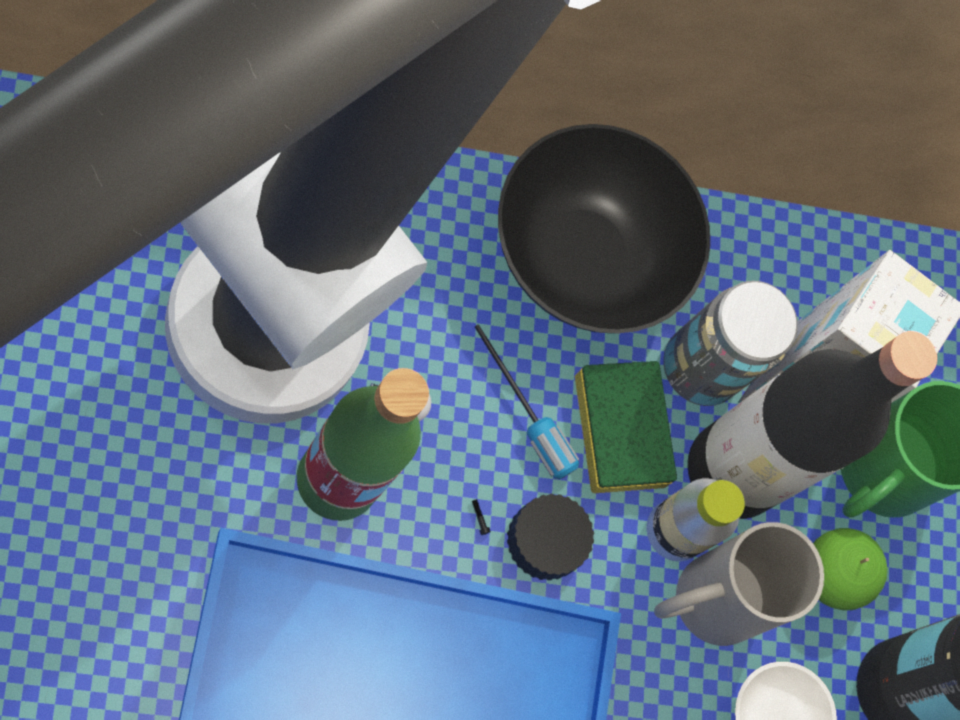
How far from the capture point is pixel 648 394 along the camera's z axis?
144.5 centimetres

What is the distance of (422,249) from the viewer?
1.463 m

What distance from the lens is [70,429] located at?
136.2 cm

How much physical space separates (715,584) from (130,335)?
44.3 cm

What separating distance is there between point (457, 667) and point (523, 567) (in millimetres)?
86

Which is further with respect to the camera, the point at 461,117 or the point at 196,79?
the point at 461,117

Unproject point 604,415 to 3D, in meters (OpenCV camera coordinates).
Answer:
(0.090, 0.040, 1.432)

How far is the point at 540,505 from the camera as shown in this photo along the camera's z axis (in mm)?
1403

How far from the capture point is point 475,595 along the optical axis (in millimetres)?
1390

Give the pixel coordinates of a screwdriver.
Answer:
(541, 429)

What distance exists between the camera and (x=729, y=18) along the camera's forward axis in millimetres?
1627

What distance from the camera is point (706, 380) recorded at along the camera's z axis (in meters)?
1.427

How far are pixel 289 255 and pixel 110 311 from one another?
10.14 inches

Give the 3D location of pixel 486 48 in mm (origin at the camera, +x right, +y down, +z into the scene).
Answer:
(3, -151, 959)

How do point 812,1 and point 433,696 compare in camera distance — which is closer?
point 433,696

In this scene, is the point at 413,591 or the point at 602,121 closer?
the point at 413,591

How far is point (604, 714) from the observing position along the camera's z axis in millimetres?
1378

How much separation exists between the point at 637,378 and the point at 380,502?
21.1 cm

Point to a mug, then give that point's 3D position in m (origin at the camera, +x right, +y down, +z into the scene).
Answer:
(762, 577), at (0.206, 0.158, 1.437)
